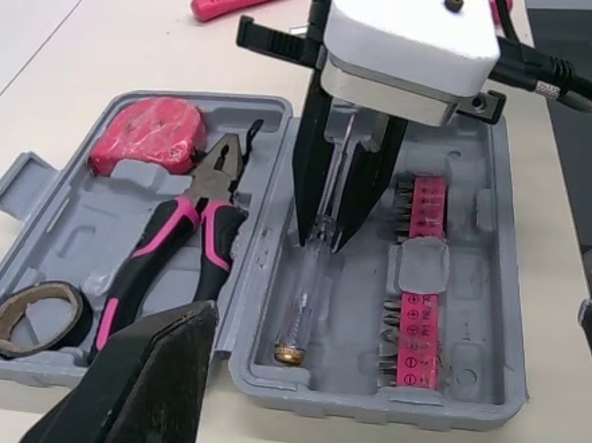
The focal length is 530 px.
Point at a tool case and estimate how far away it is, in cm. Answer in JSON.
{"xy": [474, 212], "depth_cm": 27.8}
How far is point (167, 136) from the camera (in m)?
0.315
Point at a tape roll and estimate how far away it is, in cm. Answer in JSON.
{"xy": [34, 317], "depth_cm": 25.3}
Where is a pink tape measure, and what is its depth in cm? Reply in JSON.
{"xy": [144, 136], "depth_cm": 31.7}
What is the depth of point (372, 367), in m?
0.229
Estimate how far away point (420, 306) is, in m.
0.236
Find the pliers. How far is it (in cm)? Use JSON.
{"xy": [185, 238], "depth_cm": 27.9}
